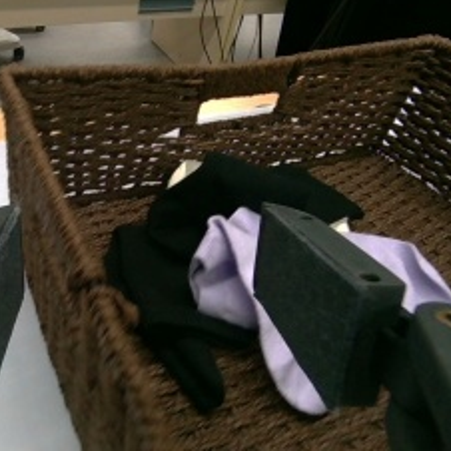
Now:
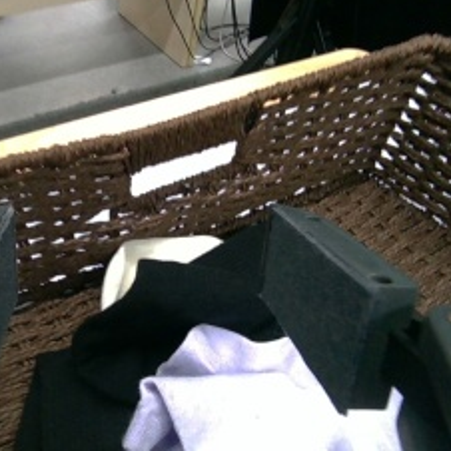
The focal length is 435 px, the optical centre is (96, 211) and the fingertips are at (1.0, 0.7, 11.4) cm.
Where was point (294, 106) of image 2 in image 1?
[324, 73]
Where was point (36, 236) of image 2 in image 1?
[126, 138]
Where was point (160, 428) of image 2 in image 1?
[219, 253]
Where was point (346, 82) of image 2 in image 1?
[365, 61]
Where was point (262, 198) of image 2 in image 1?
[291, 149]
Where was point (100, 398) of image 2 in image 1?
[165, 256]
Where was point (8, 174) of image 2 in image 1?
[121, 79]
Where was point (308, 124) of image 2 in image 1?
[333, 91]
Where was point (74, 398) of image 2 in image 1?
[146, 253]
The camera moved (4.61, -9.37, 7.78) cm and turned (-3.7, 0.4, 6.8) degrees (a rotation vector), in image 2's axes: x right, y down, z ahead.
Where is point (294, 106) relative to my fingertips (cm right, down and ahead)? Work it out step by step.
Same point in image 1: (324, 73)
Lens distortion: small
With the camera's turn undone = (324, 73) rotated by (3.7, -0.4, -6.8) degrees = (306, 15)
Disparity in y = 15 - 106 = -91 px
Pixels from centre = 15 - 211 = -196 px
Depth = (focal length · move down - pixels from centre · move ahead) / disparity = (435 · (-9.37) - (-196) · 7.78) / (-91) = (-4075.95 - (-1524.88)) / (-91) = -2551.07 / (-91) = 28.0 cm
Right of the camera = (x - centre x) · depth / focal length = (294 - 96) · 28.0 / 435 = 12.7 cm
Down from the camera = (y - centre y) · depth / focal length = (106 - 211) · 28.0 / 435 = -6.8 cm
Offset = (right, down, depth) - fingertips = (12.7, -6.8, 28.0) - (1.0, 0.7, 11.4) = (11.7, -7.5, 16.6) cm
Between the fingers? no
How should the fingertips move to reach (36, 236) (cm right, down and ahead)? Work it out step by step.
Same point in image 1: (126, 138)
Lens distortion: small
With the camera's turn undone = (126, 138) rotated by (3.7, -0.4, -6.8) degrees = (113, 106)
Disparity in y = 106 - 236 = -130 px
Pixels from centre = 106 - 211 = -105 px
Depth = (focal length · move down - pixels from centre · move ahead) / disparity = (435 · (-9.37) - (-105) · 7.78) / (-130) = (-4075.95 - (-816.9)) / (-130) = -3259.05 / (-130) = 25.1 cm
Right of the camera = (x - centre x) · depth / focal length = (36 - 96) · 25.1 / 435 = -3.5 cm
Down from the camera = (y - centre y) · depth / focal length = (236 - 211) · 25.1 / 435 = 1.4 cm
Offset = (right, down, depth) - fingertips = (-3.5, 1.4, 25.1) - (1.0, 0.7, 11.4) = (-4.5, 0.7, 13.7) cm
Between the fingers? no
